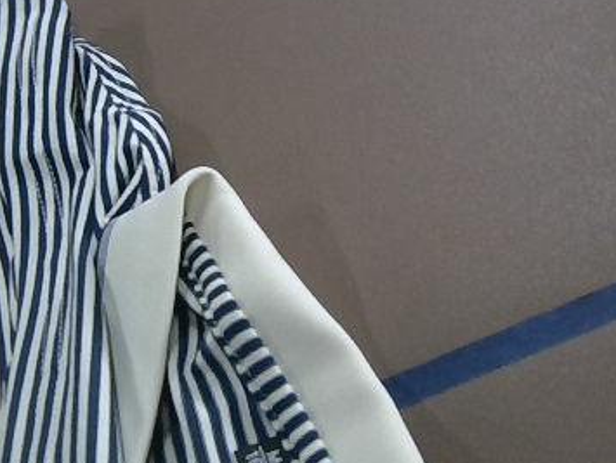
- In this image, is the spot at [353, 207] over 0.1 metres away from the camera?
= Yes
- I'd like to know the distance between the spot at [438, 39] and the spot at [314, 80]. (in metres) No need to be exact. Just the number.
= 0.05
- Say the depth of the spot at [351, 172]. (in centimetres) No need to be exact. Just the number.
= 26
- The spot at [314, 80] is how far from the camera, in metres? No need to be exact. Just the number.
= 0.29
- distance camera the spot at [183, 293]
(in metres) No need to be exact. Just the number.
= 0.24
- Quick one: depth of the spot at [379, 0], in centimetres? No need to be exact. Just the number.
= 30
